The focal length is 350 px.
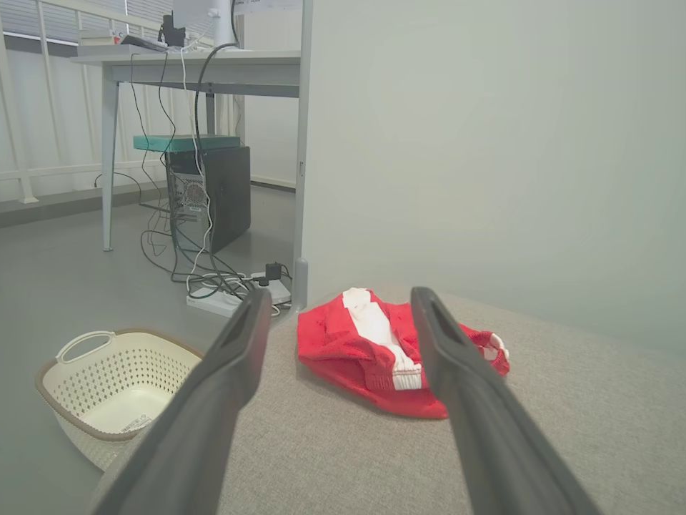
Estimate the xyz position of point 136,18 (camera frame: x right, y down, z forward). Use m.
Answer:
(-1.294, -1.500, 2.214)

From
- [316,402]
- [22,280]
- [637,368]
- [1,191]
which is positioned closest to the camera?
[316,402]

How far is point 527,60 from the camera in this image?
649 mm

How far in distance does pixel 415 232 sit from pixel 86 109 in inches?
91.88

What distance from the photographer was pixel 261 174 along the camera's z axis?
334.1 centimetres

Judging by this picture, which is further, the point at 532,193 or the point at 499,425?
the point at 532,193

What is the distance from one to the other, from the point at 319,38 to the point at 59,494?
1026 mm

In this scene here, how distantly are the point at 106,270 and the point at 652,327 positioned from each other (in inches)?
69.65

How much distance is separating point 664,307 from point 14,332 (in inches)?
64.89

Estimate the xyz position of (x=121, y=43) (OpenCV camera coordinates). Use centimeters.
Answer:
(-71.6, -69.1, 114.3)

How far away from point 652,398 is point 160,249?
180.3 centimetres

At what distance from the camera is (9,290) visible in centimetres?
124.6

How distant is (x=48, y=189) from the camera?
208.0 cm

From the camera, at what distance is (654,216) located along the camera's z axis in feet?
2.036

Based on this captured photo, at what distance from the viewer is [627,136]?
2.004 ft

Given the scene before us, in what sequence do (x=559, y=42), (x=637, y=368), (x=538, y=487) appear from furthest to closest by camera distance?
(x=559, y=42), (x=637, y=368), (x=538, y=487)

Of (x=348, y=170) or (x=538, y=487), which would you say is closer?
(x=538, y=487)

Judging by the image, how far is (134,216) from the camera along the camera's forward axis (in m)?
2.171

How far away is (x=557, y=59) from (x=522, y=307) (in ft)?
1.598

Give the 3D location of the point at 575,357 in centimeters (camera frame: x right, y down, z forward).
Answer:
(26.7, 11.5, 39.0)

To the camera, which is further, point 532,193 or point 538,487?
point 532,193

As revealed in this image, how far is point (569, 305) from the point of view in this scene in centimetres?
72.4

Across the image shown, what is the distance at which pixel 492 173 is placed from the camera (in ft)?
2.392
